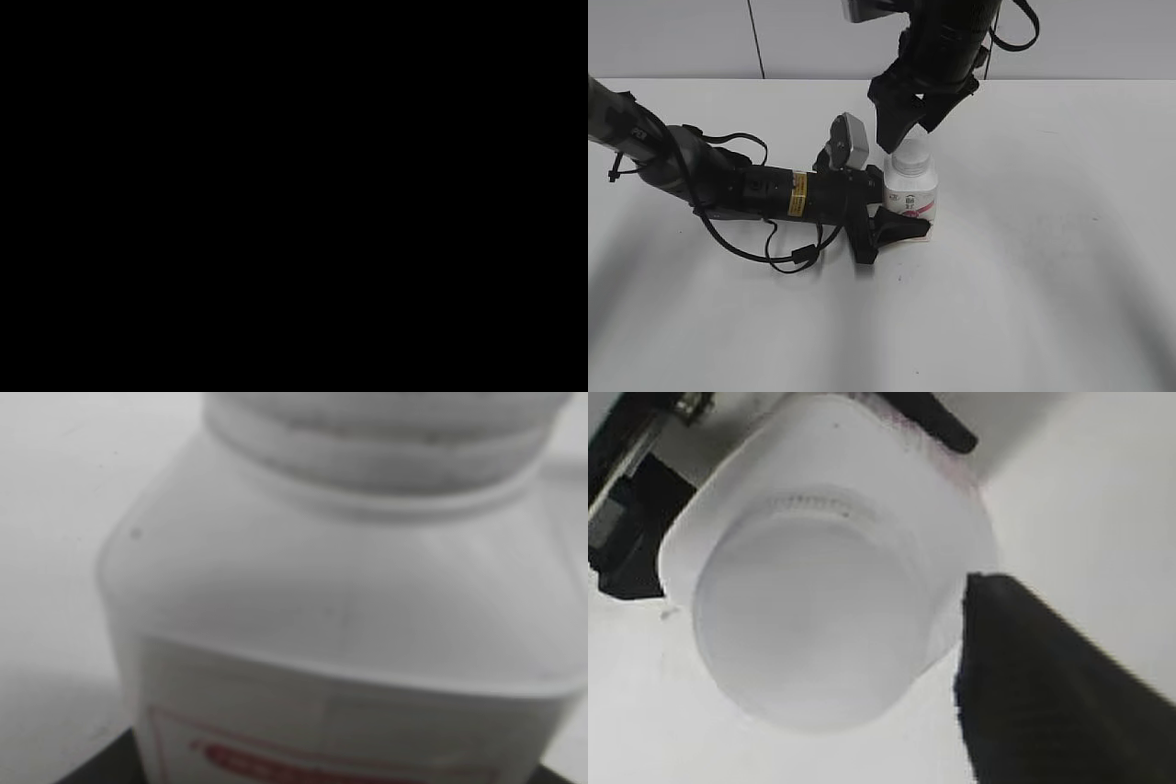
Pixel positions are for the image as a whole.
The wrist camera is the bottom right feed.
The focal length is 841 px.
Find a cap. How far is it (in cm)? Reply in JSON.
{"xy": [815, 625], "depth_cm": 13.4}
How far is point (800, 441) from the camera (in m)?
0.156
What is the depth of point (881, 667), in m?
0.134
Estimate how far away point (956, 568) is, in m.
0.153
